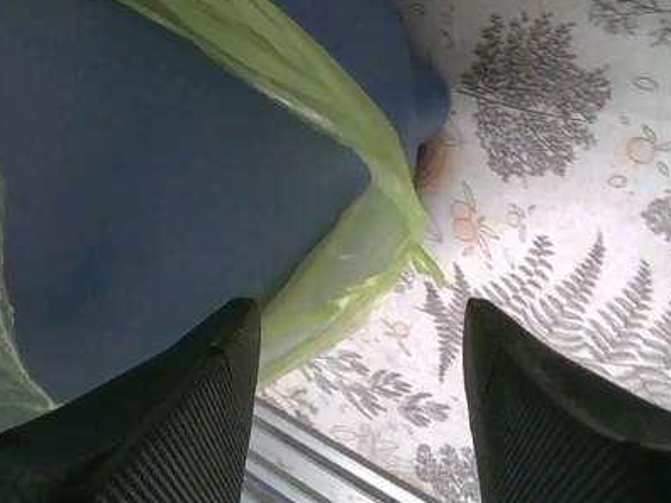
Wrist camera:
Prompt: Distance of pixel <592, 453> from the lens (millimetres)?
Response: 65 millimetres

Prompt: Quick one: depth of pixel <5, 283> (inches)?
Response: 5.0 inches

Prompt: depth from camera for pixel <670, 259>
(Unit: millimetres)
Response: 222 millimetres

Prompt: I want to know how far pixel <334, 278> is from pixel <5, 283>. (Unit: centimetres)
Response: 9.4 centimetres

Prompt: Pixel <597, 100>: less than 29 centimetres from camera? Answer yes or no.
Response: yes

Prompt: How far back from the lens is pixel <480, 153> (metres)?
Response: 0.262 metres

